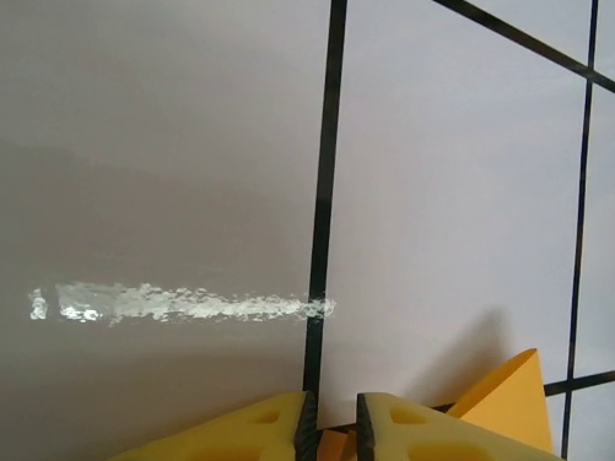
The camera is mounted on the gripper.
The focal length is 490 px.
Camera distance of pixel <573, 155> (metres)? 0.147 metres or so.
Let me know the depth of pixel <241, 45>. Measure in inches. It's roughly 3.4 inches from the lens.
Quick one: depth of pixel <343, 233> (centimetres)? Depth: 10.0 centimetres.
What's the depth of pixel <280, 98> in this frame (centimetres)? 9.1 centimetres or so.
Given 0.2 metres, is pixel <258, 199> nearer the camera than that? yes
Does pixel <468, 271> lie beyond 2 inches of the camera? yes
